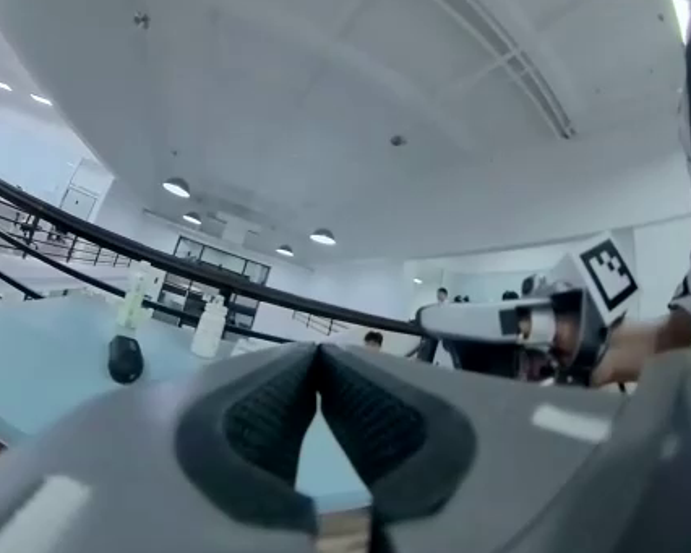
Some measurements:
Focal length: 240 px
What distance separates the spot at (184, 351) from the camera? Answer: Around 0.68 m.
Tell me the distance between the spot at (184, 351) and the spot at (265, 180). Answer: They're about 5.25 m apart.
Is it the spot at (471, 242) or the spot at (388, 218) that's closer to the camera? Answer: The spot at (471, 242) sits closer.
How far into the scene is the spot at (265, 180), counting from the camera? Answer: Roughly 5.13 m.
